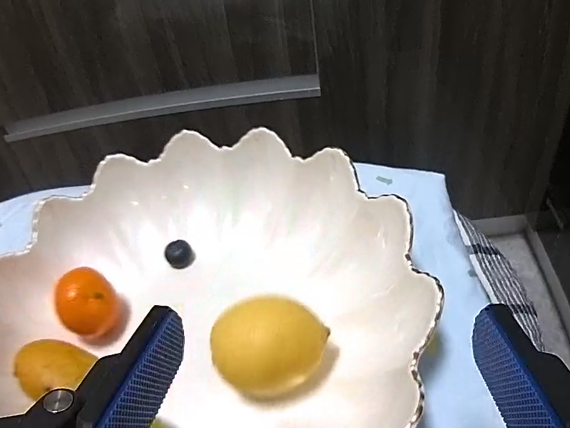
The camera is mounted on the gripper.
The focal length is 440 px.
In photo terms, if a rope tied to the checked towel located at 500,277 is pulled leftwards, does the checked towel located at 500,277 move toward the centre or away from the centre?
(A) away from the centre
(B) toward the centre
B

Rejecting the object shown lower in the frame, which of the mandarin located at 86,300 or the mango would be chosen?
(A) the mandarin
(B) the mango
A

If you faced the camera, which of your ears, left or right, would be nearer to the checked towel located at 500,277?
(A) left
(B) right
A

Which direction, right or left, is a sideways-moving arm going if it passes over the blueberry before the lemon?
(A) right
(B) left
A

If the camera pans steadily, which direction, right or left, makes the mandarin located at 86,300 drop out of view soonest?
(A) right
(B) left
A

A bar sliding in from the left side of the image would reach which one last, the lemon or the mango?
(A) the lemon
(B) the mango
A

